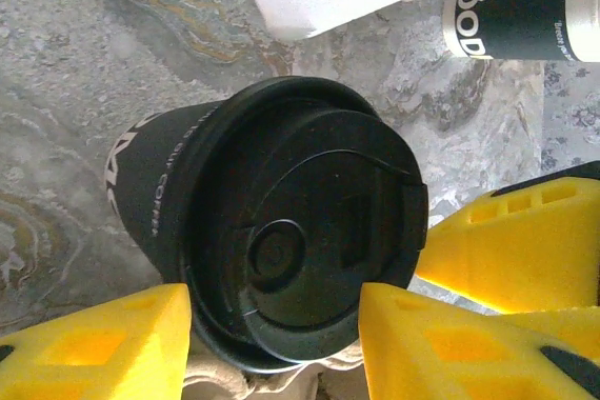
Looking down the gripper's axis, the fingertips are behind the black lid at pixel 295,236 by 2.2 centimeters.
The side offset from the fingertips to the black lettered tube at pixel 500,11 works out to 16.6 centimeters right.
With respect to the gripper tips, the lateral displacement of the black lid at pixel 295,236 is 0.6 centimeters right.
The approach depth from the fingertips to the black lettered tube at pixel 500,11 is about 24.9 centimeters.
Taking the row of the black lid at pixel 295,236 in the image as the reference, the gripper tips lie below it.
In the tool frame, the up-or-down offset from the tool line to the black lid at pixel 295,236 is 0.3 centimeters up.
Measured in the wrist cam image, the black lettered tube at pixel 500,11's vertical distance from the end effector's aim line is 3.6 centimeters up.
